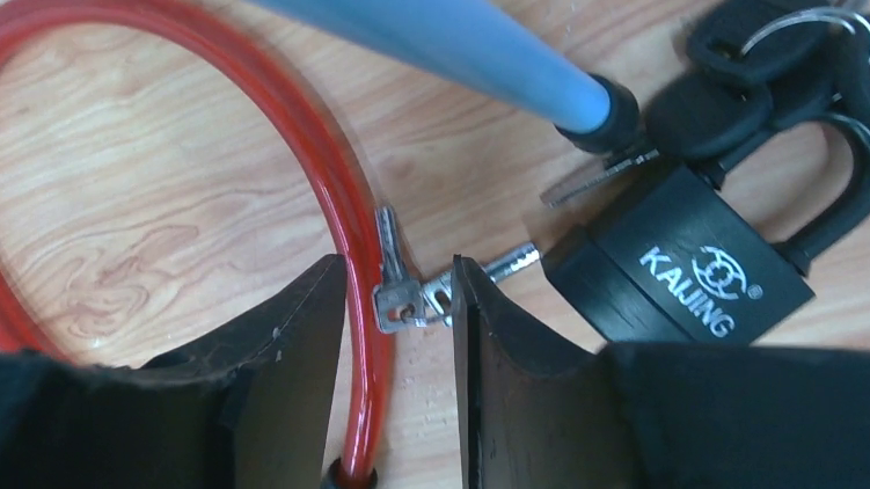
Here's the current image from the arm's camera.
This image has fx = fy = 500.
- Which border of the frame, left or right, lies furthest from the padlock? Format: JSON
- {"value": "left"}
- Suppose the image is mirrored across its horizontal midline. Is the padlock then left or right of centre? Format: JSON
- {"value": "right"}
